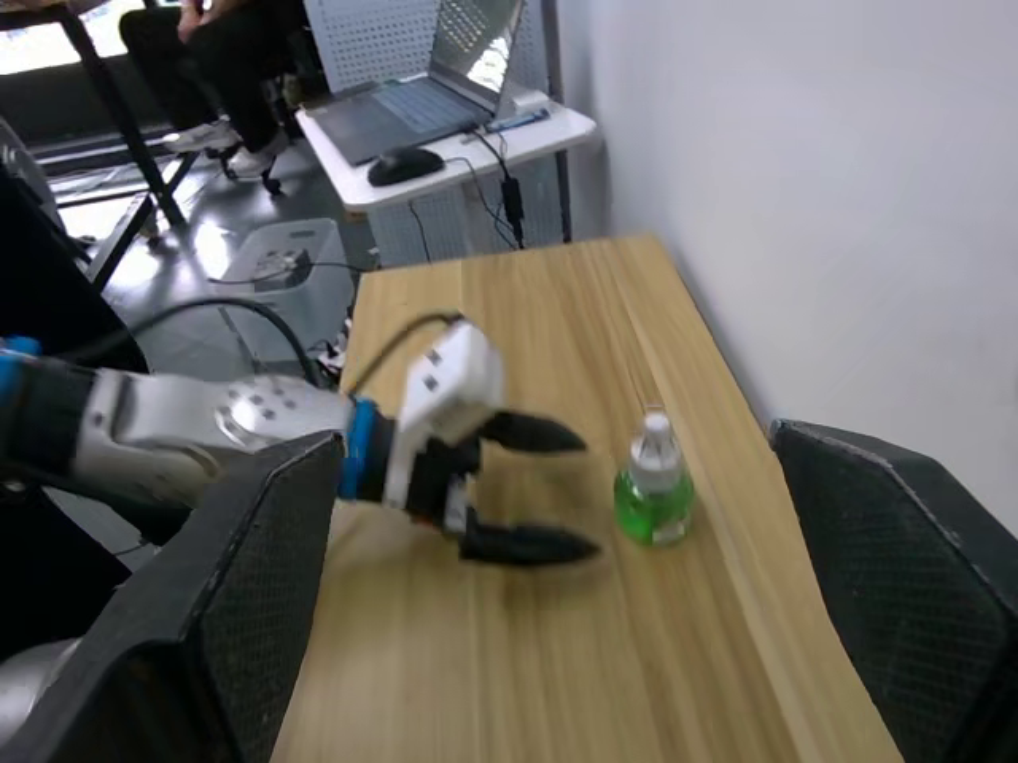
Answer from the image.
The bottle or the laptop, farther from camera? -> laptop
What gripper opening do I need for the bottle, in inches? Digits only. -> 1.6
If I drew a straight line from the bottle to the laptop, how long would it be, in inches? Digits only. -> 39.2
